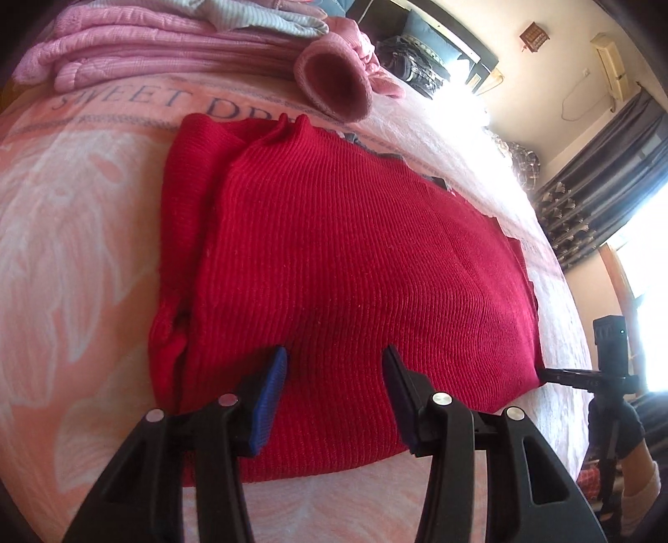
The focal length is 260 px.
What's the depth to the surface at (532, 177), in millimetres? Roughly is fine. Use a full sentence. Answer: From the viewpoint of this photo, the surface at (532, 177) is 1727 mm away.
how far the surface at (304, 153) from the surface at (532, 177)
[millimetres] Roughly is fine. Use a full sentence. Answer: As the crow flies, the surface at (304, 153) to the surface at (532, 177) is 2630 mm.
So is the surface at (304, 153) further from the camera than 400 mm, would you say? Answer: Nope.
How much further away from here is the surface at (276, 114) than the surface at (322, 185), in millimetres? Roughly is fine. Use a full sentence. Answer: Relative to the camera, the surface at (276, 114) is deeper than the surface at (322, 185) by 42 mm.
